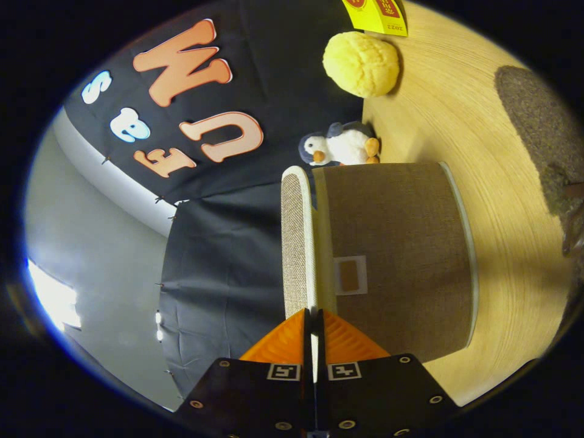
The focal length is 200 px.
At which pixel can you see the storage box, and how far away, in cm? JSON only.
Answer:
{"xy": [399, 255], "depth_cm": 15.7}

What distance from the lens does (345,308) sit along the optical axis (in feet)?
0.493

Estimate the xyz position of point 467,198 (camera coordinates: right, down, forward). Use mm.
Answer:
(198, -31, 161)

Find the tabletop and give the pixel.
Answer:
[503, 267]

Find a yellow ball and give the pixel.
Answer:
[361, 64]

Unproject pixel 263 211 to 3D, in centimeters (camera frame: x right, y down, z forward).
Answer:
(-15.4, -4.8, 107.3)

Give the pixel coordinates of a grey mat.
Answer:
[533,121]

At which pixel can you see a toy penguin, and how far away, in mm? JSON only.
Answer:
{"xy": [342, 146], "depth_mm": 465}

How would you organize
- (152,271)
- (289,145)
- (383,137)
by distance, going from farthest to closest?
1. (152,271)
2. (289,145)
3. (383,137)

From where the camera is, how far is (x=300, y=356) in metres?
0.077

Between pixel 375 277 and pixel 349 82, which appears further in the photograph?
pixel 349 82

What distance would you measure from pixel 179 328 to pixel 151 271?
1.609 meters

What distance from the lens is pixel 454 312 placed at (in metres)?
0.128

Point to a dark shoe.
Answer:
[579, 213]

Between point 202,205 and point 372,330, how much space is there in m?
1.293

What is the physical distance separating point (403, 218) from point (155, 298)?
9.217 ft

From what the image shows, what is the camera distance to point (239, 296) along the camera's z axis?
90.6 centimetres

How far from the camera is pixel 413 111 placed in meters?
0.233

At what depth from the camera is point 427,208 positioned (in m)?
0.167

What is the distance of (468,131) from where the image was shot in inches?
5.03

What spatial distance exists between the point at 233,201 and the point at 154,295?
2.046 metres

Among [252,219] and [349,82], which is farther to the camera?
[252,219]

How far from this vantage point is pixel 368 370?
5.5 centimetres
